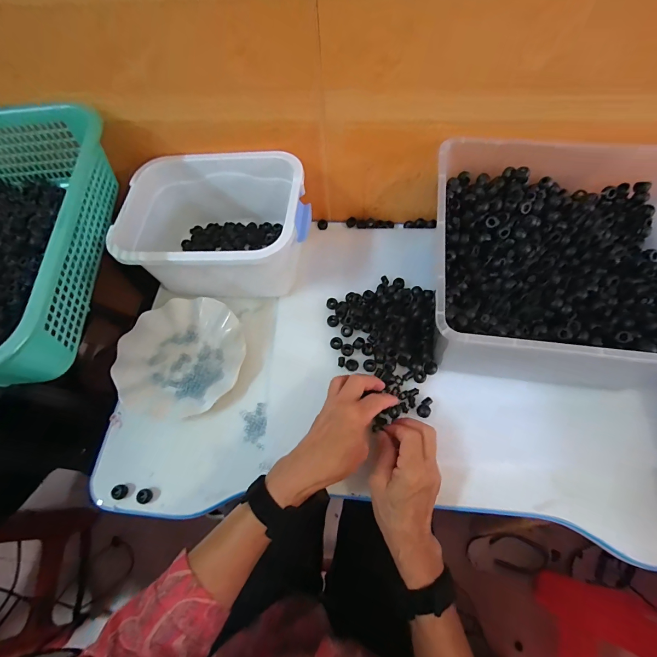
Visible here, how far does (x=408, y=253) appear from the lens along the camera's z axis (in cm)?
55.8

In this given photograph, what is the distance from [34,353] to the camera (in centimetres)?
32.4

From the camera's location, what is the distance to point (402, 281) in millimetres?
517

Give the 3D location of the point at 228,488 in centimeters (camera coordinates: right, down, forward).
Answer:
(-12.4, 20.2, 41.0)

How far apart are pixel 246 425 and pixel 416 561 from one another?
25.5 cm

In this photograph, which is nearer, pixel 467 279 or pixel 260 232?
pixel 467 279

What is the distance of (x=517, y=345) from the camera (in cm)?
32.2

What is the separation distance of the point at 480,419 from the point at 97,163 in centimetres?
59.9

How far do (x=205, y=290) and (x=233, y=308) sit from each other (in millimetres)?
55

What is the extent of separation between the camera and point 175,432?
44.5cm

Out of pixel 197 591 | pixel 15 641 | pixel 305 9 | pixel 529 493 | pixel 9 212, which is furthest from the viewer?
pixel 15 641

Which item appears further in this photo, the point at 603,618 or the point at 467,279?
the point at 603,618

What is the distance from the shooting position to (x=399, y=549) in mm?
327

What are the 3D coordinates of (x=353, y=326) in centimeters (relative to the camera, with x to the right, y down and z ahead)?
(3.7, -0.1, 48.8)

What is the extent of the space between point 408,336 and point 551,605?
3.026ft

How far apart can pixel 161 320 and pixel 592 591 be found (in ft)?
3.929

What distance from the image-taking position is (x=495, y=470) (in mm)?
423

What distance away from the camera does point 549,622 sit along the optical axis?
0.808 meters

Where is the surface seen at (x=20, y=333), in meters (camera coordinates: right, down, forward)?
(-0.272, 0.006, 0.302)

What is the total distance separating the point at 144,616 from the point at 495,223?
557mm

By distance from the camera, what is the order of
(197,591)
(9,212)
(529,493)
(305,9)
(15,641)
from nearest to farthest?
(197,591), (305,9), (529,493), (9,212), (15,641)

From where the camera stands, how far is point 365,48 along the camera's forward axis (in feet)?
1.309

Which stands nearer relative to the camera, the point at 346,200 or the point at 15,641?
the point at 346,200
